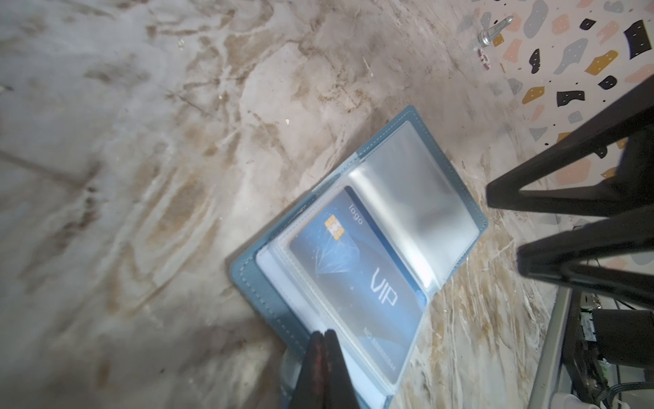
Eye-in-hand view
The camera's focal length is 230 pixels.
Input: Measure how far the card at x=357, y=276 is from the gripper's fingertips.
1. 0.02m
2. 0.03m
3. 0.15m
4. 0.07m
Output: 2
